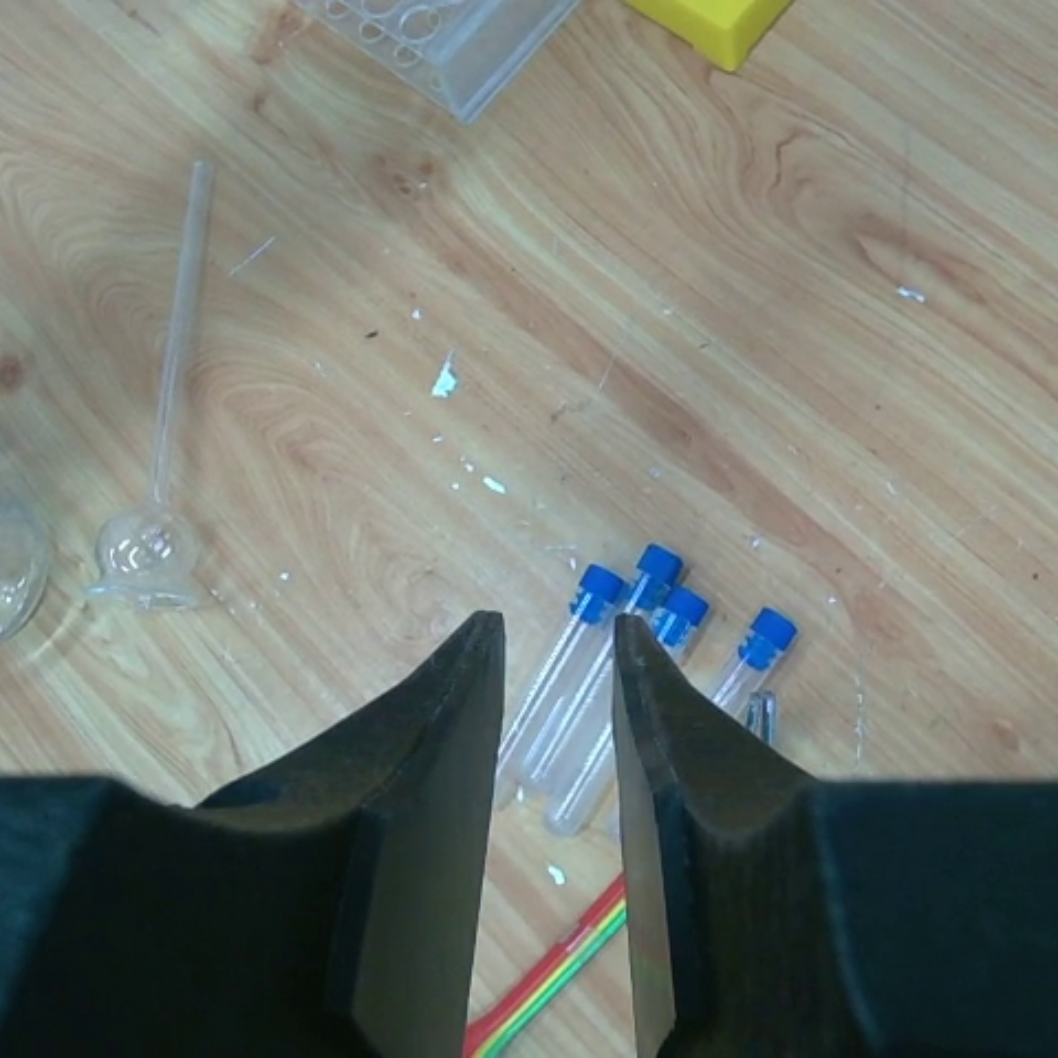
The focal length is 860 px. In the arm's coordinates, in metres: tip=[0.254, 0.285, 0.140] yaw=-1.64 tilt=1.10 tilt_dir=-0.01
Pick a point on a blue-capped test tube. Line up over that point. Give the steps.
Blue-capped test tube: pixel (587, 633)
Where the gripper would land: (620, 677)
Gap right in the image ≈ -0.010 m
Gap up in the image ≈ 0.013 m
Image right, in the arm's axes = (cos(yaw), sin(yaw)) = (cos(-1.64), sin(-1.64)) = (-0.069, -0.998)
Image up, in the arm's axes = (-sin(yaw), cos(yaw)) = (0.998, -0.069)
Move = gap right * image right + gap up * image up = -0.010 * (-0.069, -0.998) + 0.013 * (0.998, -0.069) = (0.014, 0.009) m
New position = tip + move = (0.254, 0.285) + (0.014, 0.009) = (0.268, 0.294) m
Length of the move = sqrt(0.014^2 + 0.009^2) = 0.017 m
Lined up to begin with (within 0.02 m)? 0.017 < 0.02, so yes
